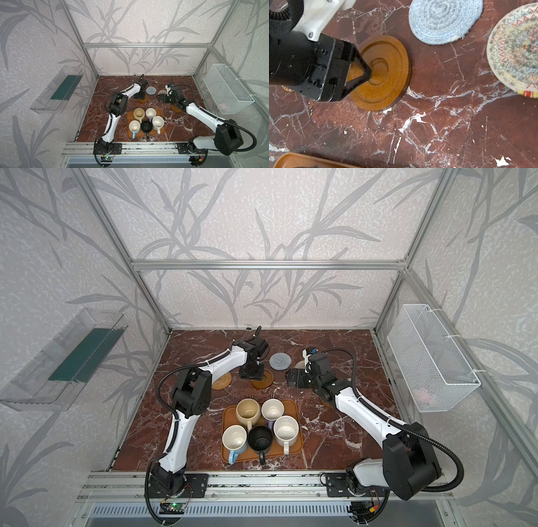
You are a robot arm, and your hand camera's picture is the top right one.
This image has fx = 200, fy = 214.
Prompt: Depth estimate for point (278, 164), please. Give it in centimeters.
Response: 35.2 cm

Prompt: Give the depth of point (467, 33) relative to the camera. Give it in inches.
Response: 10.1 in

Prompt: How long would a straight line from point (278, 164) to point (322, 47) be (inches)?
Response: 9.3 in

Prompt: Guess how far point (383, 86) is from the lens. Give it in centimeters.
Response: 29.2 cm

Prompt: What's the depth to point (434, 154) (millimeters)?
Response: 247 mm

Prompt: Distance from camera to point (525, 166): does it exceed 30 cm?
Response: no

